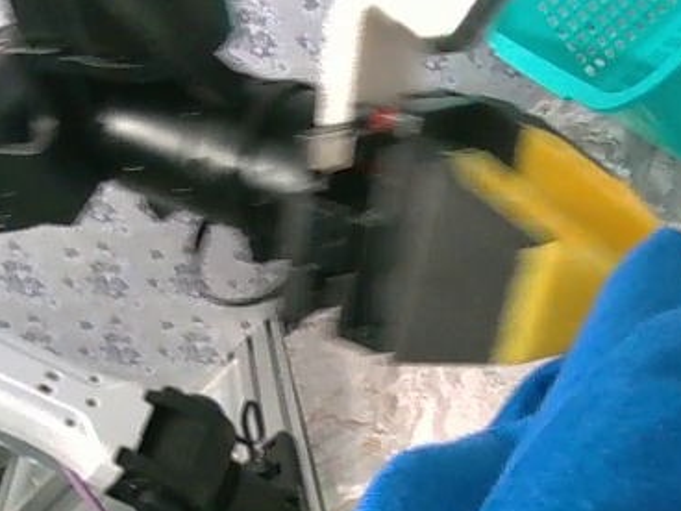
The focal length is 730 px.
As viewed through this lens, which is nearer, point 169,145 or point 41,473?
point 169,145

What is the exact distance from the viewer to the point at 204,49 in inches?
9.20

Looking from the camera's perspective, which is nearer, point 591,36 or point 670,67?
point 670,67

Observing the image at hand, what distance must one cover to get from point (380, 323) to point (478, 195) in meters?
0.051

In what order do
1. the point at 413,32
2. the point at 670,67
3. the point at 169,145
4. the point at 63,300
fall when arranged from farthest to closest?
1. the point at 63,300
2. the point at 670,67
3. the point at 169,145
4. the point at 413,32

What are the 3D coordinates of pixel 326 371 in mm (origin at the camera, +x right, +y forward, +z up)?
(-13, 660, -107)

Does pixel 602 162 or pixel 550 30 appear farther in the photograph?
pixel 550 30

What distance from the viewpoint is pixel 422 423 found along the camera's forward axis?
518 millimetres

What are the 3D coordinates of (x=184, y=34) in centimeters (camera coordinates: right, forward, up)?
(-4.7, 22.7, 6.7)

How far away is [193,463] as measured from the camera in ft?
1.551

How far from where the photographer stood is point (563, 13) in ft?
2.048

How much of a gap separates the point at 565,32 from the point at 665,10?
8.7 centimetres

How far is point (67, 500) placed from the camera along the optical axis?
2.959ft

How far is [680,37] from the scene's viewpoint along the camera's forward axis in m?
0.603

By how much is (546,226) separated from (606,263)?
0.059ft

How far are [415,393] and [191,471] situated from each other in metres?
0.178

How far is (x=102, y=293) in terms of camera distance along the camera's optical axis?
0.776 meters

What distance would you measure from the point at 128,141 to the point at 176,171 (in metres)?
0.022

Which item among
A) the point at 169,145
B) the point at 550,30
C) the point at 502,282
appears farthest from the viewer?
the point at 550,30

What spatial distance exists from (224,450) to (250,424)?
19.7 centimetres

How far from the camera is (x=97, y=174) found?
27.8 centimetres

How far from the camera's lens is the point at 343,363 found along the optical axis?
65.1 cm

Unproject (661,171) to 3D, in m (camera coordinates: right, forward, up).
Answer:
(0.229, 0.515, 0.059)
